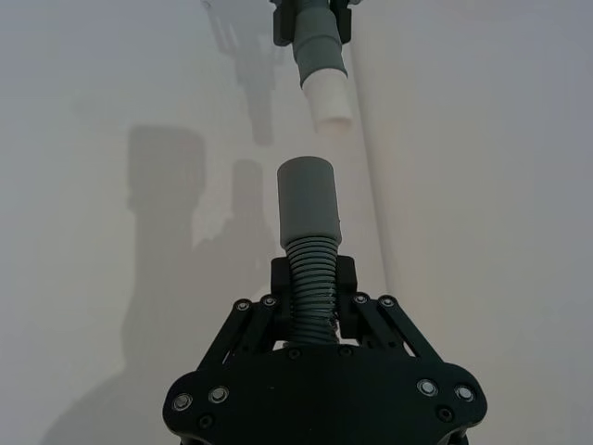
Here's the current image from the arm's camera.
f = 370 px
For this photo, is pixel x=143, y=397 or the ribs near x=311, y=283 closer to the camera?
the ribs near x=311, y=283

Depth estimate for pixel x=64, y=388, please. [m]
roughly 0.192 m

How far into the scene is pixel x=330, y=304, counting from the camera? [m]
roughly 0.158 m

